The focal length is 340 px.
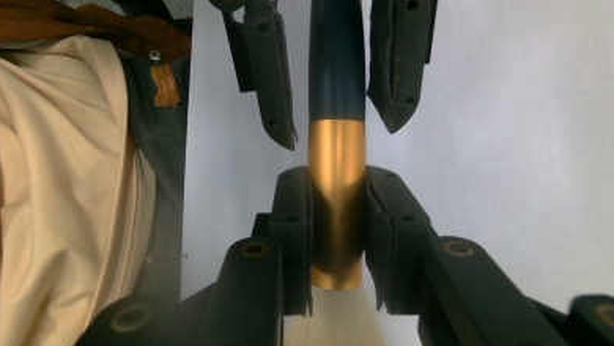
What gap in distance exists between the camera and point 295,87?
0.579 feet

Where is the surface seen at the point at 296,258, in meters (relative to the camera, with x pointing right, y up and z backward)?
(-0.002, -0.017, -0.067)

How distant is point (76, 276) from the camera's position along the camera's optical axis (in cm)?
21.2

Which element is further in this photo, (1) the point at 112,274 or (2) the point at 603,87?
(1) the point at 112,274

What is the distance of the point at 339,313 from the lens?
0.498 feet

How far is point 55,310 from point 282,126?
0.216m

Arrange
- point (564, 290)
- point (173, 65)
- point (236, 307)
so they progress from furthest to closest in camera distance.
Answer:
point (173, 65) > point (564, 290) > point (236, 307)

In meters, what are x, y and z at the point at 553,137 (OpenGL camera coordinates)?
(0.109, 0.016, -0.152)

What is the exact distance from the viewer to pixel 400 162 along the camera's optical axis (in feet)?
0.532

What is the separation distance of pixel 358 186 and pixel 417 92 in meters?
0.039

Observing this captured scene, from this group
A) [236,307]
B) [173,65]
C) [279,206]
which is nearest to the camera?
[236,307]

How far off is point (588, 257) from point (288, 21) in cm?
17.7

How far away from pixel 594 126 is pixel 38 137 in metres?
0.315

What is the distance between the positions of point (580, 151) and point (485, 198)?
0.045 m

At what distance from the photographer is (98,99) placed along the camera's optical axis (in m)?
0.265

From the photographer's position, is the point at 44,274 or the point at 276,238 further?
the point at 44,274

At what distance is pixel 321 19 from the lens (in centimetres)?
8.8

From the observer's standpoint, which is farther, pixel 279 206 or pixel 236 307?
pixel 279 206

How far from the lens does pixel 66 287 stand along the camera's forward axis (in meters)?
0.213

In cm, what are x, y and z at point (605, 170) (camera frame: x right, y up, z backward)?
(12.7, 0.1, -14.6)

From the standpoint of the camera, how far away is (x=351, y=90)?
8.4 centimetres

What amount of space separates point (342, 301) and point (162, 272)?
0.515 feet

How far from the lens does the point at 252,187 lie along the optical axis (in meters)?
0.173
